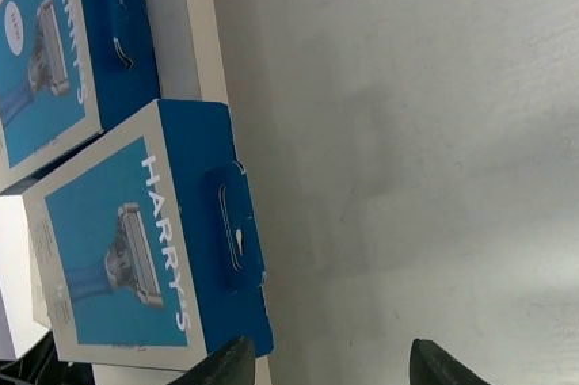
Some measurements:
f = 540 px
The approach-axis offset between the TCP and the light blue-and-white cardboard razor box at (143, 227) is 8 centimetres.
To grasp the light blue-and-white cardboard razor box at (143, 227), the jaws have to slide left.
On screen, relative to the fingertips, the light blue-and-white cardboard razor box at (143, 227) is higher.
